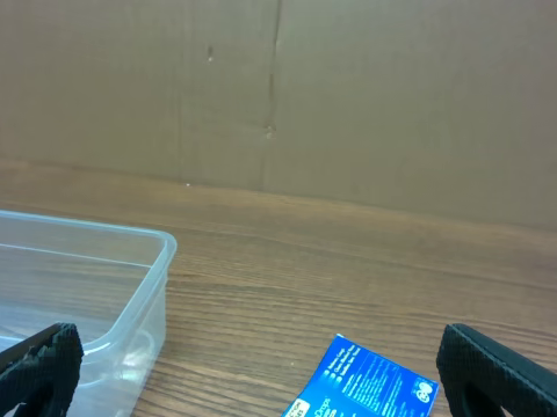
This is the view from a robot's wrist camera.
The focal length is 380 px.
How far is the blue box at pixel (x=362, y=386) from where the fingertips are? No need to be exact. Reply in plain English.

Straight-line range from the fingertips to the blue box at pixel (x=362, y=386): 209 mm.

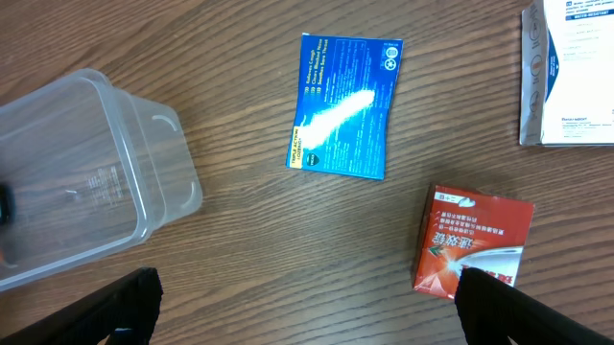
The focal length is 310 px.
How far is the blue box at pixel (x=348, y=73) from where the fingertips are? No need to be exact. Reply in plain English.

Straight-line range from the fingertips to the blue box at pixel (x=348, y=73): 194 mm.

